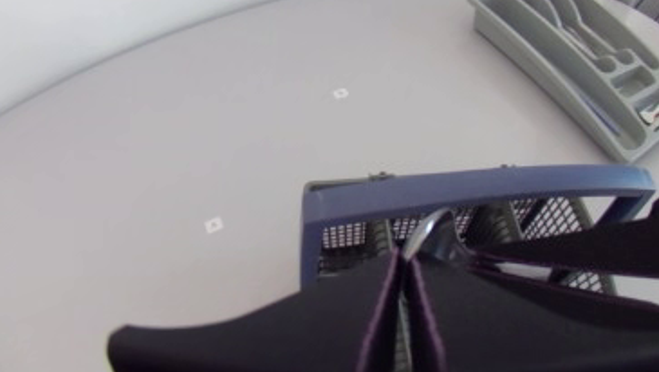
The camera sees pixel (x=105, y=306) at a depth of 15 inches.
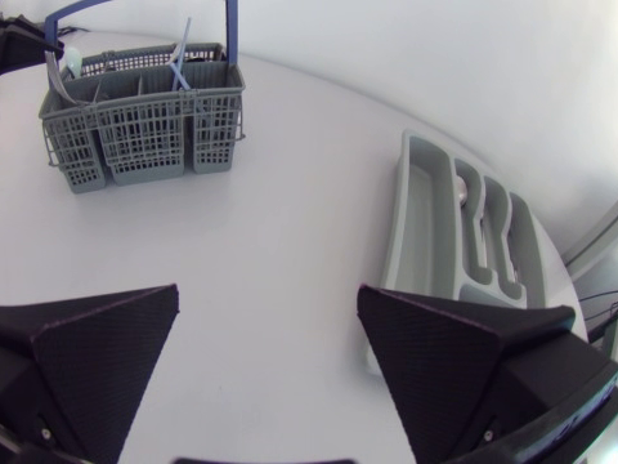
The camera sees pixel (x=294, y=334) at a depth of 10 inches.
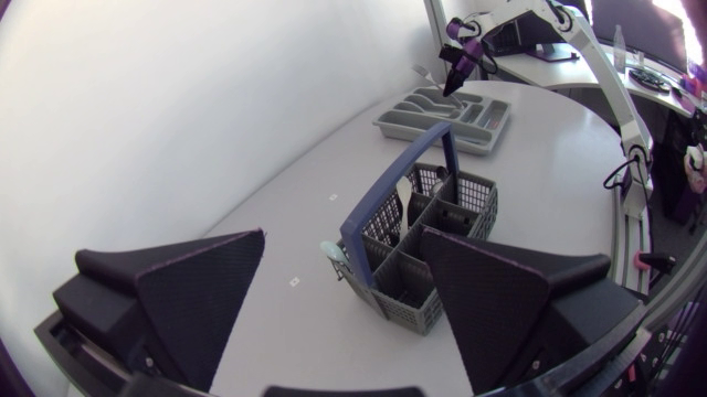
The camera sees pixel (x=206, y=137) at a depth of 24 inches.
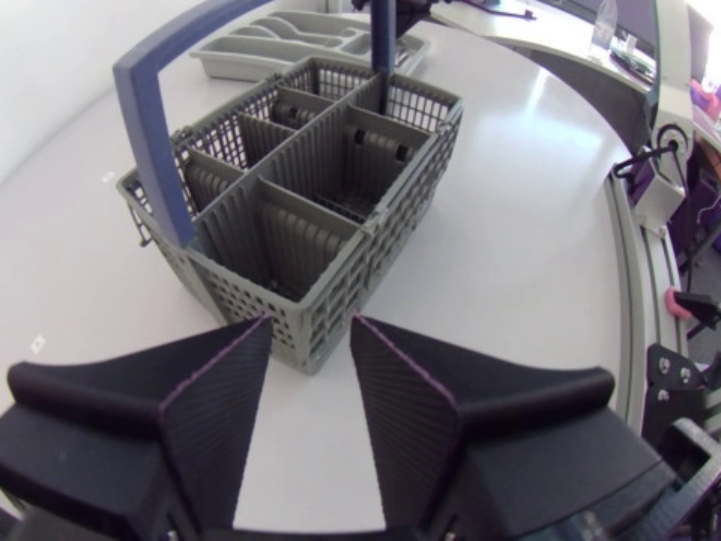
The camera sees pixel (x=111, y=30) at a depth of 16 inches.
